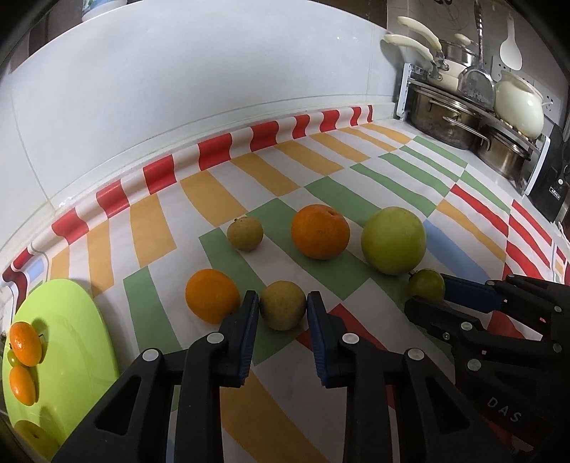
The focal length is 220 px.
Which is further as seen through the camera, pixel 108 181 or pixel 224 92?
pixel 224 92

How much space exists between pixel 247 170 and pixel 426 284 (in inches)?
8.72

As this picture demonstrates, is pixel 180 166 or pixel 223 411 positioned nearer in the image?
pixel 223 411

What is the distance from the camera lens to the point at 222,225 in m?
0.19

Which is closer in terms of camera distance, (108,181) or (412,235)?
(412,235)

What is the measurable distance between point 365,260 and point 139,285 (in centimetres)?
18.0

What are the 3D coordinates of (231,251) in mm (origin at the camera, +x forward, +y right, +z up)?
(169, -41, -8)

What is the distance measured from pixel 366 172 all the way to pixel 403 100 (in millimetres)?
374

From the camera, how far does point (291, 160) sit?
26.8cm

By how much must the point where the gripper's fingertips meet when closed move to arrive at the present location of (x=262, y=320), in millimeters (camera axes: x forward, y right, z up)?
(1, -13, -14)

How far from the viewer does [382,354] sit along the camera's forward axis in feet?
0.24

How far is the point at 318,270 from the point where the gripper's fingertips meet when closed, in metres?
0.04

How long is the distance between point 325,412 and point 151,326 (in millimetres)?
124

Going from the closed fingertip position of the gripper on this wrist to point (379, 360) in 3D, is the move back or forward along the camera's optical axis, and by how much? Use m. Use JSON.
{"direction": "back", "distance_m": 0.067}

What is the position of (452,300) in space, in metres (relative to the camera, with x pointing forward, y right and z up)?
(0.120, 0.124, -0.042)

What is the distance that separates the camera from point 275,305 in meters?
0.12

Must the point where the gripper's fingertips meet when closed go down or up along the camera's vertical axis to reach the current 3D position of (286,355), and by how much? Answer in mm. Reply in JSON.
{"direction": "down", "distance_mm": 31}

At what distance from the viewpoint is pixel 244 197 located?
0.22m

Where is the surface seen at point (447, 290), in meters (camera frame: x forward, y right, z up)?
(0.123, 0.120, -0.035)

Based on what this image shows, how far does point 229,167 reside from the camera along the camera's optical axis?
0.26 m

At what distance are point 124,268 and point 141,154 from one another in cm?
14.1

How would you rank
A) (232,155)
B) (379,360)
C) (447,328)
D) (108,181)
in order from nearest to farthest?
(379,360) → (447,328) → (108,181) → (232,155)

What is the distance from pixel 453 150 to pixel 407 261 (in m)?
0.46

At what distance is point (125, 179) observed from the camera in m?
0.19

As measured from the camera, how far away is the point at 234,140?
0.25 metres

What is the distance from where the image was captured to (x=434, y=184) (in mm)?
241

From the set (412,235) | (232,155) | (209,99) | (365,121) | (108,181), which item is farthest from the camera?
(365,121)
